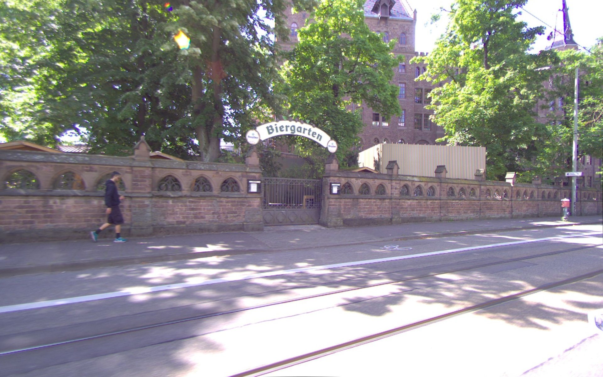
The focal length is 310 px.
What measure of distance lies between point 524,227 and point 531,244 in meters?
5.67

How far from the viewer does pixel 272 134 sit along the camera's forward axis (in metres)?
11.6

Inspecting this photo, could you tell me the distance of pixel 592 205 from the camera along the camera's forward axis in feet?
88.1

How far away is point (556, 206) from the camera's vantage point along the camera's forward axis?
23.4 meters

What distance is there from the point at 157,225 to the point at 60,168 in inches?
112

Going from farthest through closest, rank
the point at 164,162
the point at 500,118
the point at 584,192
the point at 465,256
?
the point at 584,192 > the point at 500,118 > the point at 164,162 > the point at 465,256

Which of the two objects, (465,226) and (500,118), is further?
(500,118)

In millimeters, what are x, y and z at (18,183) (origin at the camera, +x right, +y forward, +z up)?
(-7582, 8202, 202)

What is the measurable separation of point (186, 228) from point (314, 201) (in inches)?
224

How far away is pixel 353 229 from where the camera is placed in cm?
1184

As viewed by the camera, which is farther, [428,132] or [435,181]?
[428,132]

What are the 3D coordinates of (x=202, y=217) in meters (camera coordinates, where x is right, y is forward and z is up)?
(-3.35, 10.17, -0.83)

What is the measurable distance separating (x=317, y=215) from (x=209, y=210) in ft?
15.5

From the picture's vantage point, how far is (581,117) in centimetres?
2917

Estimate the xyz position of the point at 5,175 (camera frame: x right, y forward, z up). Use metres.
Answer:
(-7.57, 7.85, 0.37)

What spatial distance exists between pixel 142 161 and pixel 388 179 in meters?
10.3

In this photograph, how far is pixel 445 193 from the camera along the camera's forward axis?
16.7m

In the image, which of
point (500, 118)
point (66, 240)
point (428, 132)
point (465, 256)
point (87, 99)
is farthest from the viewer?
point (428, 132)

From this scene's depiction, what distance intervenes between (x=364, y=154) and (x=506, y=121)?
997 cm

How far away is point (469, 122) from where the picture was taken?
22.7m

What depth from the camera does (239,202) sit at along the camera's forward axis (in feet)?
35.4

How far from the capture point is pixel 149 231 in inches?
365

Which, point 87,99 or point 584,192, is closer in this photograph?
point 87,99
